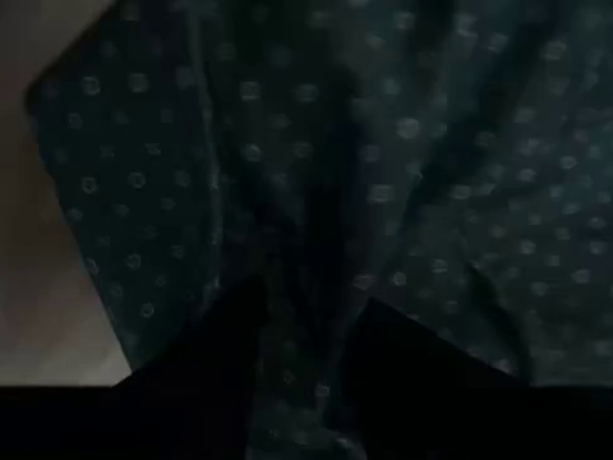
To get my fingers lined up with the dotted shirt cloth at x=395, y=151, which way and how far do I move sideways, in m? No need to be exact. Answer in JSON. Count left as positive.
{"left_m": -0.02}
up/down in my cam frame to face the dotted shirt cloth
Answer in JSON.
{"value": "up"}
